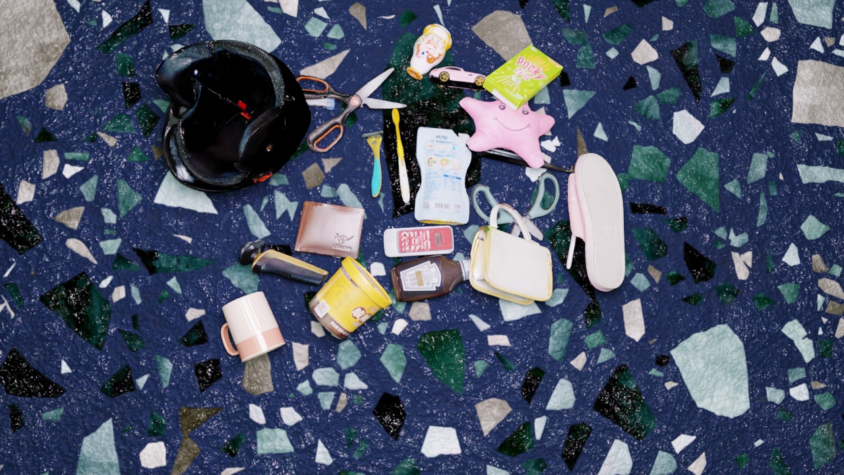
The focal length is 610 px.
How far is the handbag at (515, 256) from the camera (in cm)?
114.6
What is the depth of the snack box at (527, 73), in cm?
119.1
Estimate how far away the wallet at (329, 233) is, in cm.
116.2
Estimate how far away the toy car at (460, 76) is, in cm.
120.3
